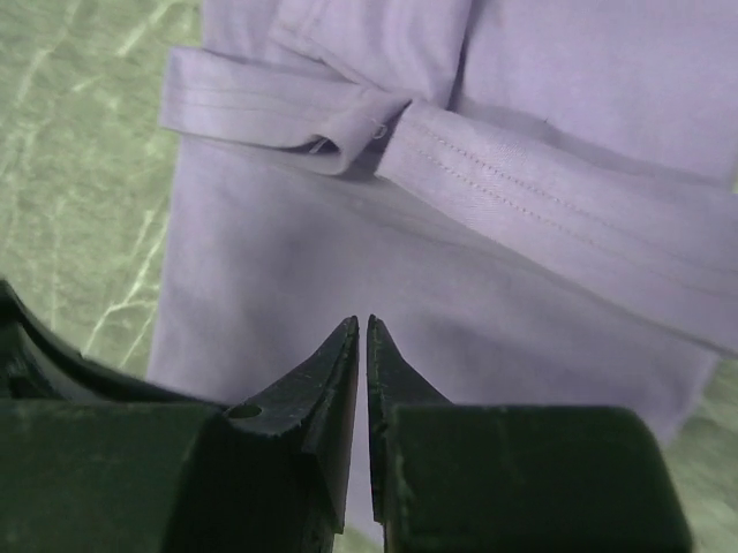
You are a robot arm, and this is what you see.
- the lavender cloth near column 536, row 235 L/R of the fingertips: right
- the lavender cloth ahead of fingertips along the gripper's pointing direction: 0.6 inches
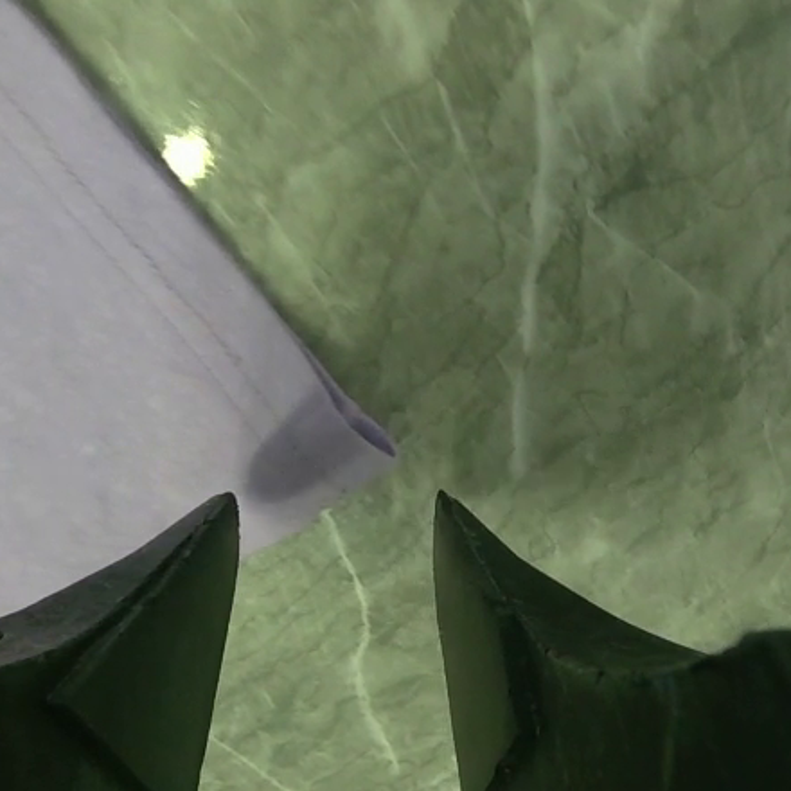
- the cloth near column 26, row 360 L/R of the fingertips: left
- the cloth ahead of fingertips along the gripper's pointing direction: 1.0 inches
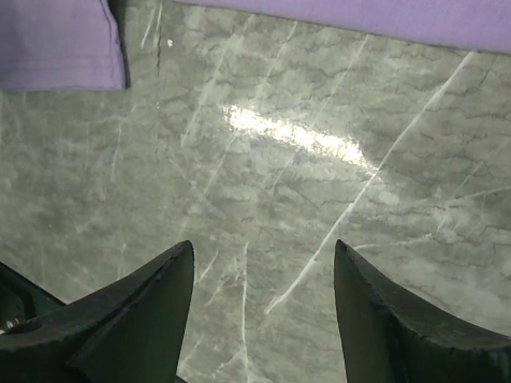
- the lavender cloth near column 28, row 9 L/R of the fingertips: left
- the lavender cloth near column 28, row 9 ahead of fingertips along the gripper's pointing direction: 8.3 inches
